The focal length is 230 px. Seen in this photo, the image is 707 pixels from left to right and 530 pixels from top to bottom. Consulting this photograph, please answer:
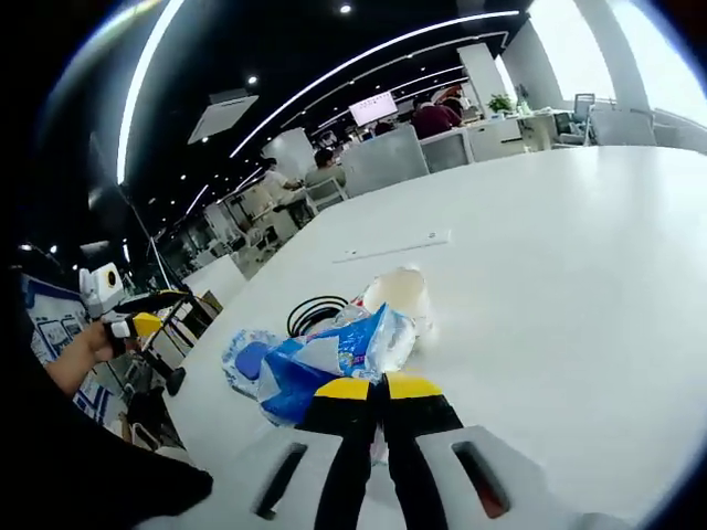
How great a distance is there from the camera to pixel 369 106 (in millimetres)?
2691

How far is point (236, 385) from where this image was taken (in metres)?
0.34

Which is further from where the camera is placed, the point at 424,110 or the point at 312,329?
the point at 424,110

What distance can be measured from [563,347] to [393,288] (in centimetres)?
21.1

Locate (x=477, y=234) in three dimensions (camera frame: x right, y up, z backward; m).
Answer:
(0.206, 0.067, -0.425)

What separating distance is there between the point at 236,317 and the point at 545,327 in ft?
2.35

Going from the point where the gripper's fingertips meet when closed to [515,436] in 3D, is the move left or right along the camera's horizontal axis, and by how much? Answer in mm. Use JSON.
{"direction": "right", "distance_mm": 117}

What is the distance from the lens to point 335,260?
2.000 feet

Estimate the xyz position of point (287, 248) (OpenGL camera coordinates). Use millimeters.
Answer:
(-353, 81, -918)

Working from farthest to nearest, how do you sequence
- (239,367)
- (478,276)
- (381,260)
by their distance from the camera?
(381,260)
(239,367)
(478,276)

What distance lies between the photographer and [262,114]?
356.7cm

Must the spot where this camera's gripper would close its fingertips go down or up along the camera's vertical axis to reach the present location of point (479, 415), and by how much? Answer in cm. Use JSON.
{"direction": "down", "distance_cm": 8.5}

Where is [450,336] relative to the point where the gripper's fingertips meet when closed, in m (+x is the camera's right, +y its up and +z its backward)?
(0.084, -0.029, -0.142)

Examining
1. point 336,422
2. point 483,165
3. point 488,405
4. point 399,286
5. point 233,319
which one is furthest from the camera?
point 483,165

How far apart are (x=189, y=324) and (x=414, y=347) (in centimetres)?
208.3

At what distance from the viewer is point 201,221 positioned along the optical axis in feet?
16.14

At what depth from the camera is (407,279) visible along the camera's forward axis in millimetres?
262

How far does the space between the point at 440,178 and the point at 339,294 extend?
64.8 centimetres

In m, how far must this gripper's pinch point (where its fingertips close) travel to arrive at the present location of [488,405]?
0.14

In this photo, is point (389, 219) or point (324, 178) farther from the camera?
point (324, 178)

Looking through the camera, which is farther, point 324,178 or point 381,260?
point 324,178

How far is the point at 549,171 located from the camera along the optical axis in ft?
1.71

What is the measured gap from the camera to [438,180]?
0.84 meters

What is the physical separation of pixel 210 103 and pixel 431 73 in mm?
4950

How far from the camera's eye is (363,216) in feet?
2.67

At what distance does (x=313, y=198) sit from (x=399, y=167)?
2.08 m

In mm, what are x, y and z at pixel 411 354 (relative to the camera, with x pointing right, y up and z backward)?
(48, -107, -273)
